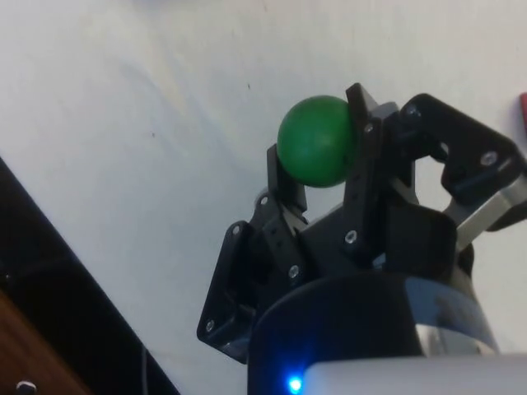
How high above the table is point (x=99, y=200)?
approximately 0 millimeters
